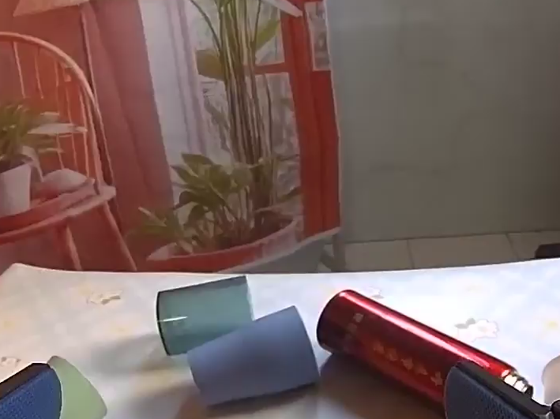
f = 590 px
After a horizontal mirror of the image, is the red metal bottle located at (357,327) found to the right or left of the grey-blue cup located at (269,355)?
Answer: Left
If the arm must stay on the far side of the red metal bottle located at (357,327) from the grey-blue cup, which side of the red metal bottle located at (357,327) should it be on, left or right?
Answer: Right
